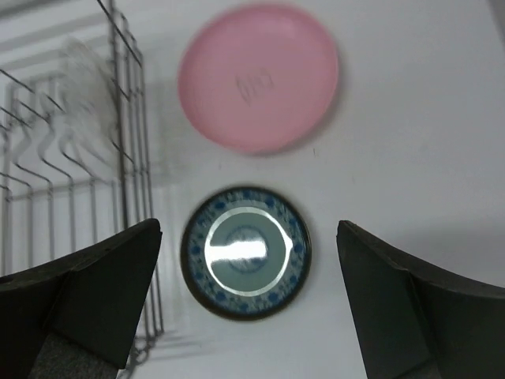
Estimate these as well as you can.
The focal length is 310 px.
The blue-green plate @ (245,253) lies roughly 216 mm from the fingertips.
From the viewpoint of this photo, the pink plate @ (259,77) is 395 mm away.
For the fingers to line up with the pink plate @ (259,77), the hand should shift 3 mm to the right.
